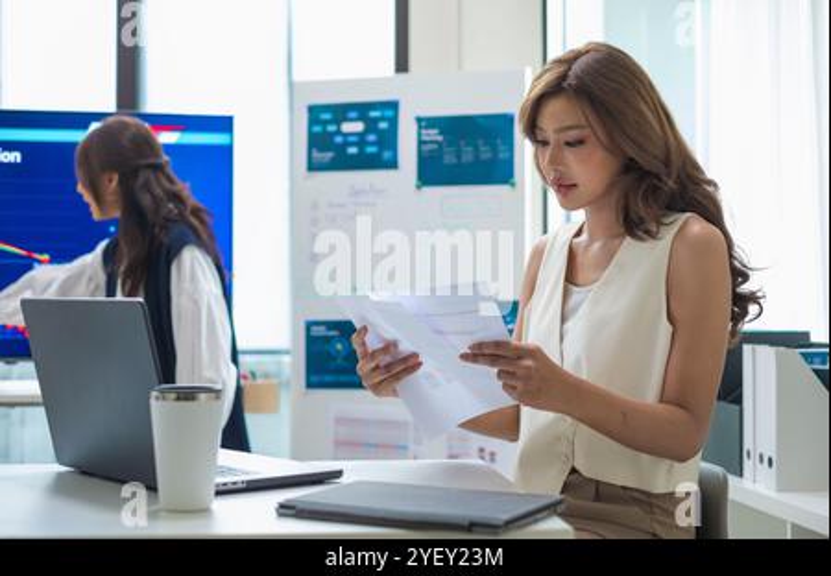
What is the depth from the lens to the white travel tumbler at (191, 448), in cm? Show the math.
Edges: (186, 385), (186, 511)
True size across the view ≈ 20.1 cm
Size in pixels = 511 - 385 = 126 px
Focal length ≈ 1740 px
Depth = focal length * true size / size in pixels = 1740 * 20.1 / 126 = 277.6 cm
